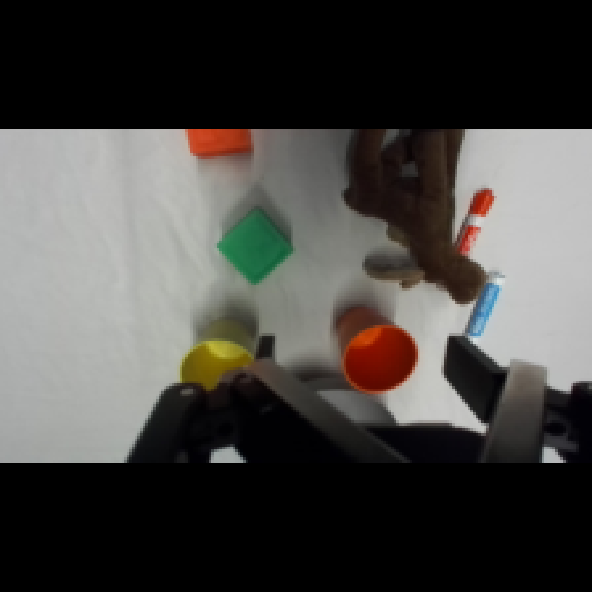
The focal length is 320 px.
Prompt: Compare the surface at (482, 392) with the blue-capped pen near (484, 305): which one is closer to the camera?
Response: That would be the surface at (482, 392).

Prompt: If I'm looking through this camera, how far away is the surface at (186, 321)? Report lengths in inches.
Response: The depth is 15.2in.

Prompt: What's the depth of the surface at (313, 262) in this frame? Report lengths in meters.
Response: Estimated at 0.377m.

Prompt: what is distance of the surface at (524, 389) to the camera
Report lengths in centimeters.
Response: Around 9.4cm.

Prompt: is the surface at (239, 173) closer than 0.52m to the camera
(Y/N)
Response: Y

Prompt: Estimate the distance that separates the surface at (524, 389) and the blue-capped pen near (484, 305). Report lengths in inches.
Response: Best guess: 13.7in.

